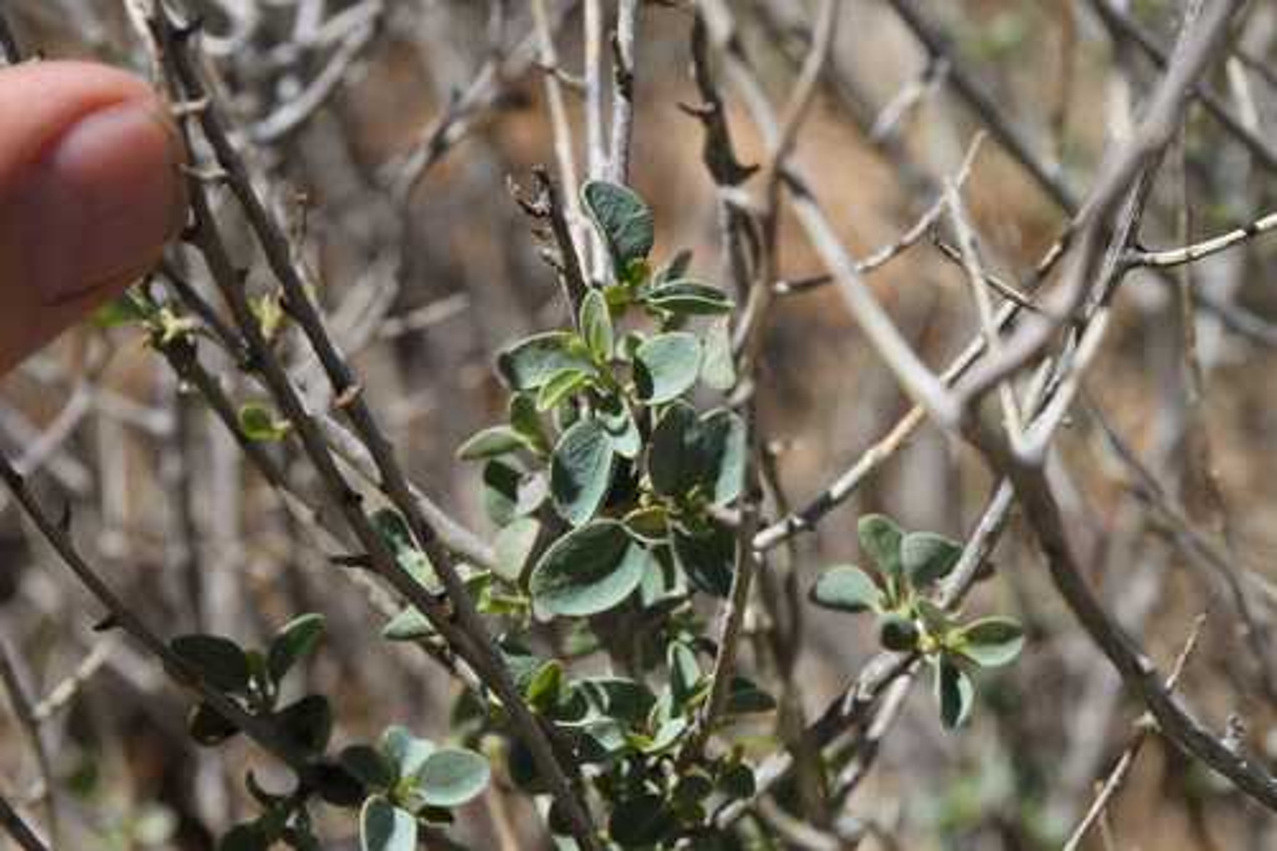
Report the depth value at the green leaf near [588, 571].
25.1 cm

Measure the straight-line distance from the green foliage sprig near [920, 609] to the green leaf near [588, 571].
3.2 cm

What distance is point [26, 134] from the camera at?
23.4 cm

